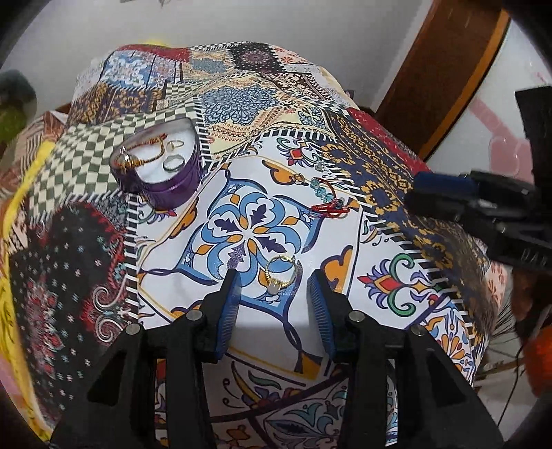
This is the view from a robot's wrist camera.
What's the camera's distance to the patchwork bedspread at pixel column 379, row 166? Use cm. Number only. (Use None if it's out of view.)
24.1

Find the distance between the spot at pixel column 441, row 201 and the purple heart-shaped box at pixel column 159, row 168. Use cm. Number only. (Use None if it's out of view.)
22.0

